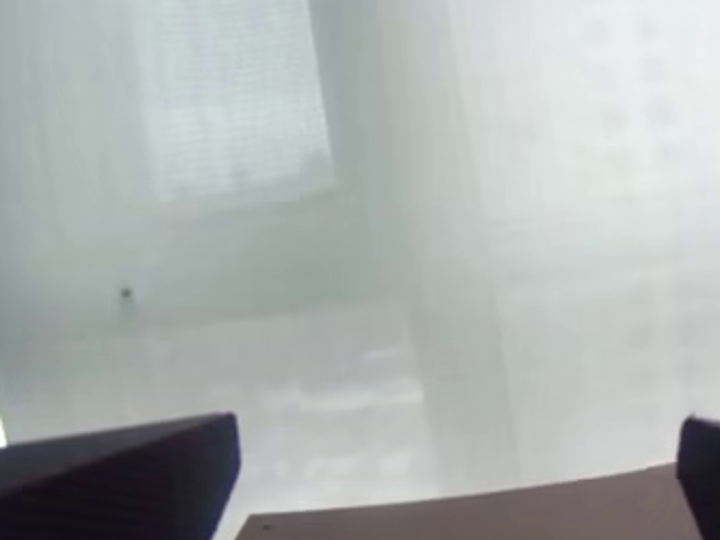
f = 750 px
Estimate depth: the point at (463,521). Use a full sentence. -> In this image, the depth of the point at (463,521) is roughly 21.0 in.
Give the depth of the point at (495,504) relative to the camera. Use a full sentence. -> The z-distance from the camera to the point at (495,504) is 21.6 in.
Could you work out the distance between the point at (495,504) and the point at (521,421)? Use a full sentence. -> The direct distance between the point at (495,504) and the point at (521,421) works out to 6.0 in.
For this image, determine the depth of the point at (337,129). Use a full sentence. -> The distance from the camera to the point at (337,129) is 26.8 in.
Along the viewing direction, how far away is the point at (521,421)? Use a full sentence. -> The distance from the camera to the point at (521,421) is 27.2 in.
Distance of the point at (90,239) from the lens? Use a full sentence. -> In this image, the depth of the point at (90,239) is roughly 29.2 in.
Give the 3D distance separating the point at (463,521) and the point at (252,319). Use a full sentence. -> The actual distance between the point at (463,521) and the point at (252,319) is close to 11.5 in.
